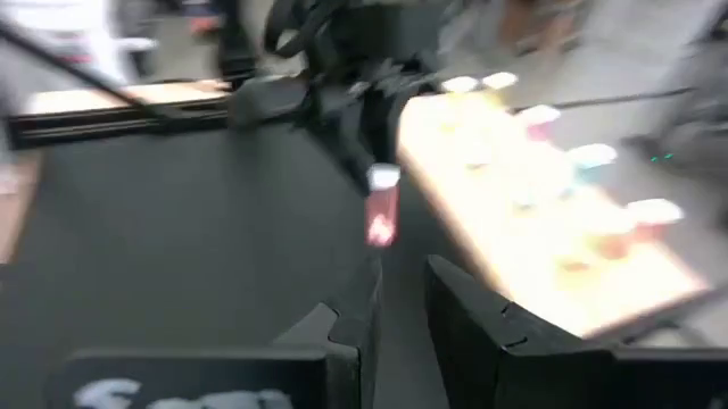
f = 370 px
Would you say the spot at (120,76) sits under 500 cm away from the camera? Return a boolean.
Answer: True
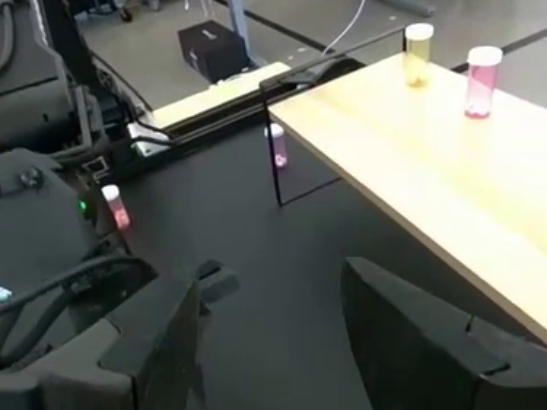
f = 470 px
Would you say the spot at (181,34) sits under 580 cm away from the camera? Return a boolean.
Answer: True
